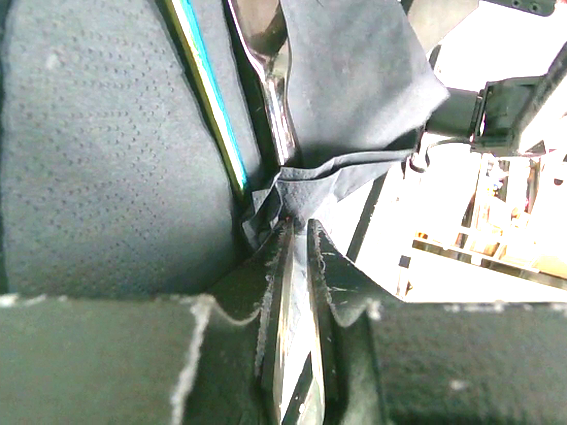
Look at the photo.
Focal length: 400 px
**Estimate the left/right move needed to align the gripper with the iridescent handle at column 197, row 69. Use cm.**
2.0 cm to the left

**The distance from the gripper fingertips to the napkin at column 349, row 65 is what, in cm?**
about 7.0 cm

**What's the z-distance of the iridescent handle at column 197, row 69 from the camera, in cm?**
about 8.6 cm

